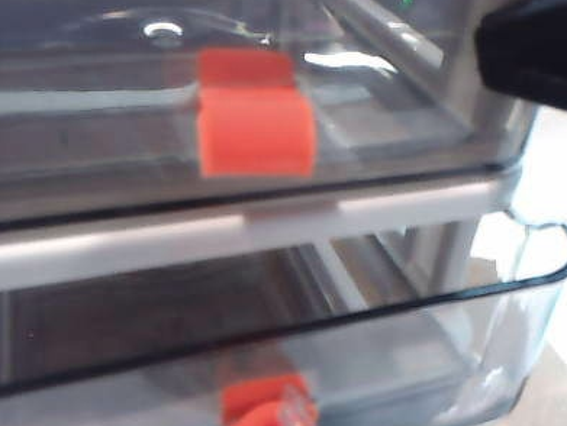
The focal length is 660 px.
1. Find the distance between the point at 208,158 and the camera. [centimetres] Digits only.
11.5
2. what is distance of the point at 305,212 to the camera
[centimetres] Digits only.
12.7
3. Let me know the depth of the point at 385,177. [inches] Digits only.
5.3
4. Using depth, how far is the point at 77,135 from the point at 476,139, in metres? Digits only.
0.079
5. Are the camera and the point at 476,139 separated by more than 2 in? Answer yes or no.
Yes
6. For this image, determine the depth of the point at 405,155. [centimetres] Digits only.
13.4
